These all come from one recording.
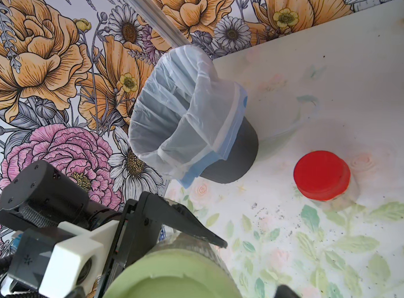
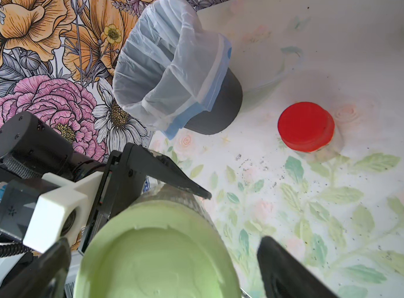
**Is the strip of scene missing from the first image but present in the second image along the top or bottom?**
Bottom.

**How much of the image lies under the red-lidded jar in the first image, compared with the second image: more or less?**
Less.

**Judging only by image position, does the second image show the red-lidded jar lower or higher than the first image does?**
Higher.

